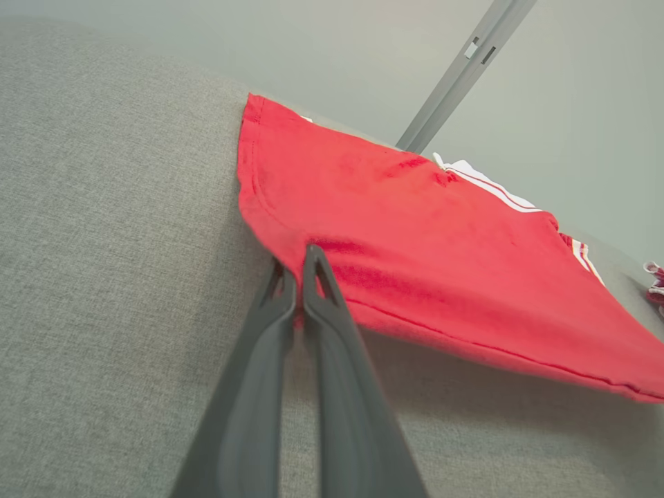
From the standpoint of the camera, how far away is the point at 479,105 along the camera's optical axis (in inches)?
28.66

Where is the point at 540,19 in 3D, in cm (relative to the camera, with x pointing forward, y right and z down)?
(62.9, 37.5, -41.3)

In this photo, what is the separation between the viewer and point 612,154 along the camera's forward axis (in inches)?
33.09

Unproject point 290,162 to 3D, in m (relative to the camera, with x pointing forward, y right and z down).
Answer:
(0.271, -0.034, -0.070)

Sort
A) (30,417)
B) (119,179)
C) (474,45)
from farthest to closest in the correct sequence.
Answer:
(474,45)
(119,179)
(30,417)

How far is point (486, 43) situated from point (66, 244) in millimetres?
747

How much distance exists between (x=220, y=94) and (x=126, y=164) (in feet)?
0.512

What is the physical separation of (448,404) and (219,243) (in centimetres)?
17.0

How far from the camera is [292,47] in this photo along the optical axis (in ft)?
1.987

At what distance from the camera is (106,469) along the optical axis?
0.121m

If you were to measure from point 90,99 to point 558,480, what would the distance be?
0.414 metres

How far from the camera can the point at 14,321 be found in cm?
12.9

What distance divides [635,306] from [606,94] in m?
0.521

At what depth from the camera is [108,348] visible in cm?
14.3

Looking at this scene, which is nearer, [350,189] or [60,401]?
[60,401]

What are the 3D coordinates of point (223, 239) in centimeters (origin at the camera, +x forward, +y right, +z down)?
(20.7, -6.8, -0.6)

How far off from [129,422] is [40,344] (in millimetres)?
52

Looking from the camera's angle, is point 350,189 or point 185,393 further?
point 350,189

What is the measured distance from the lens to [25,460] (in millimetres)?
110

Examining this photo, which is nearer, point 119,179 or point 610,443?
point 119,179

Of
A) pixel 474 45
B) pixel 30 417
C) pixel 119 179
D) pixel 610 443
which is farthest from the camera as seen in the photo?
pixel 474 45

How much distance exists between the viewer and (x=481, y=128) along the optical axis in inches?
30.07

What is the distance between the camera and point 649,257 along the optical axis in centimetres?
112.6
